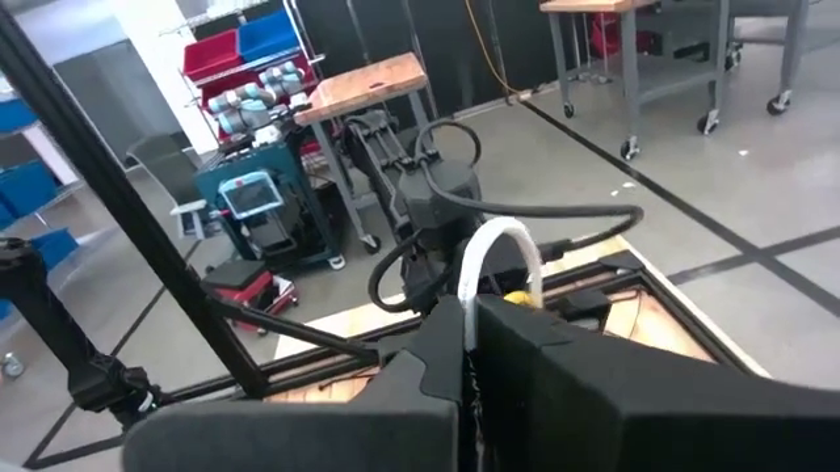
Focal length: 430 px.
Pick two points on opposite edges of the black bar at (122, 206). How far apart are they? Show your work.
Actual span ≈ 4.2 cm
Opposite edges: (112, 214), (138, 195)
Span in pixels = √((138 − 112)² + (214 − 195)²) = 32 px
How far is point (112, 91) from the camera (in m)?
4.328
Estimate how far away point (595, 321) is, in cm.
34.2
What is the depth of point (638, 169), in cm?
276.4
